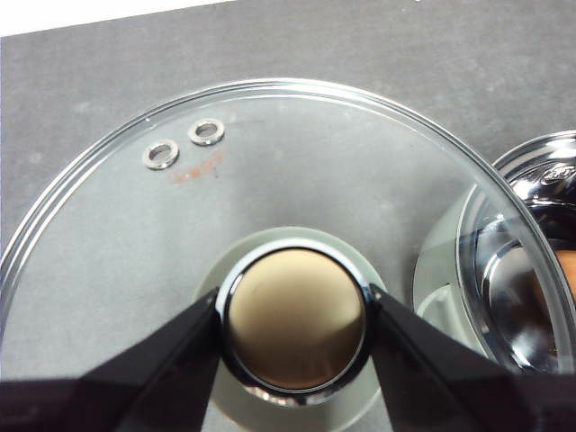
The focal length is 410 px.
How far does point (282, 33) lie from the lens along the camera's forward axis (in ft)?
1.901

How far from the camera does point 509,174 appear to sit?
326 mm

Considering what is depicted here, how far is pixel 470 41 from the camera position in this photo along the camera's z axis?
21.82 inches

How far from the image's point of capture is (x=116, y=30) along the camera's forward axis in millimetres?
594

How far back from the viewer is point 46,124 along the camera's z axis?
0.525 m

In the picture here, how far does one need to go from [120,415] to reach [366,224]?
1.339 ft

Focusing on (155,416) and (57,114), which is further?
(57,114)

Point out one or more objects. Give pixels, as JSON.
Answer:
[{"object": "lid", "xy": [269, 223]}]

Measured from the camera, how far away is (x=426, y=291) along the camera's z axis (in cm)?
38.6

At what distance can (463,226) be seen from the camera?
0.987 feet

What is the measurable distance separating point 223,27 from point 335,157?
0.909 ft

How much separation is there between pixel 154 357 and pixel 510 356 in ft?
0.834

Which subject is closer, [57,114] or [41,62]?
[57,114]

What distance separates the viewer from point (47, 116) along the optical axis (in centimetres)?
53.1

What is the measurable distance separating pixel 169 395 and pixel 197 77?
52.7cm

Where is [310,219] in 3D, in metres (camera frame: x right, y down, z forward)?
(0.018, 0.003, 0.461)

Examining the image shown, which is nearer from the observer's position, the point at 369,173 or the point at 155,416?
the point at 155,416

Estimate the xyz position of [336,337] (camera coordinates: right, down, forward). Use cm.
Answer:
(1.1, 3.2, 10.7)
